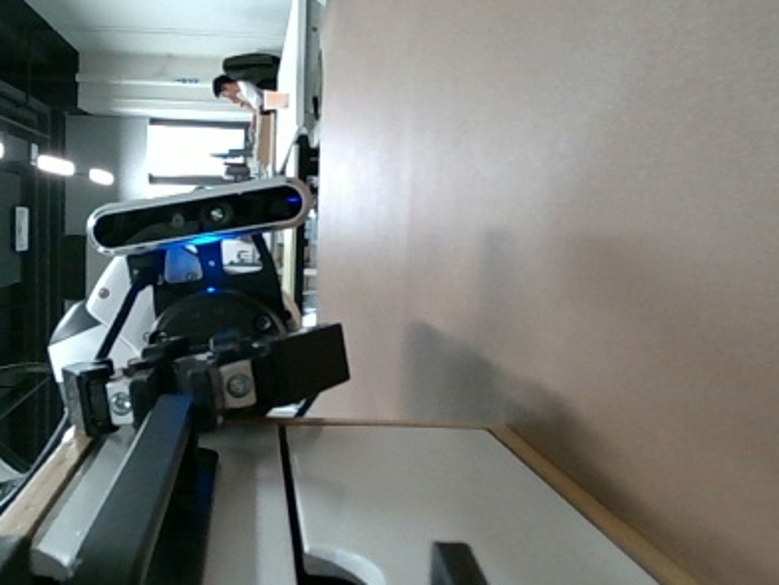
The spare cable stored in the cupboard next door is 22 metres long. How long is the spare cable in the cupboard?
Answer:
22 metres
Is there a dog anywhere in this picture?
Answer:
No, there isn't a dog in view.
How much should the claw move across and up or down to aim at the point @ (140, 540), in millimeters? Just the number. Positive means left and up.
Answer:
[+17, +13]
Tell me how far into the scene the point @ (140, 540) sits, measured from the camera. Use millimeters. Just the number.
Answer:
146
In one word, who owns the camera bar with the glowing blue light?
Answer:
Unknown.
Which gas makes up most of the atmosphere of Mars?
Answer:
Carbon dioxide
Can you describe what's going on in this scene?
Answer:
The view is turned on its side and shows robot equipment, with a silver and black camera bar glowing blue, beside a large plain tan surface. A pale panel with wood-coloured edges sits at the bottom. In the background there is a room with a bright window, ceiling lights and a dark-haired person.
